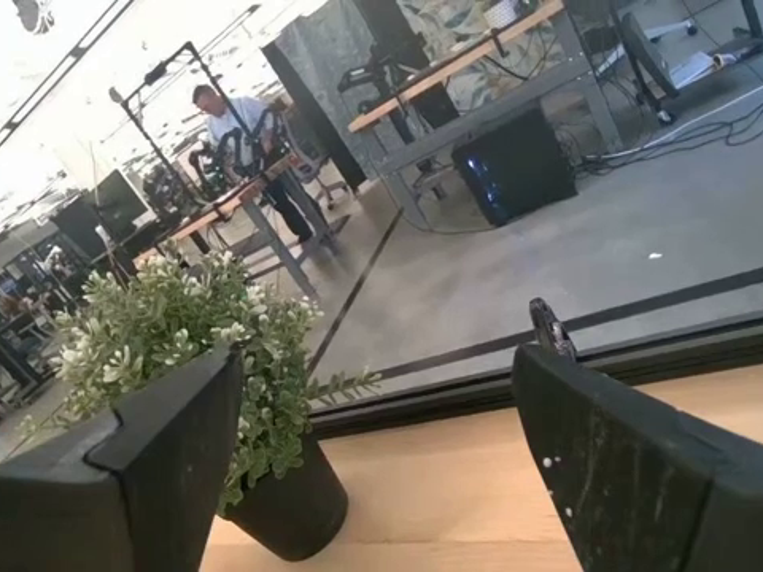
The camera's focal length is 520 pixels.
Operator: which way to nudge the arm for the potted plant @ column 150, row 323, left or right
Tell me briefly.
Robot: Left, I think.
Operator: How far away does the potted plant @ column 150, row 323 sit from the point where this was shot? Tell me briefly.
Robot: 283 millimetres from the camera.
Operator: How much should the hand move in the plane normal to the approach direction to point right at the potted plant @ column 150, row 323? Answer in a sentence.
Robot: It's 115 millimetres to the left and 65 millimetres down in the gripper's frame.
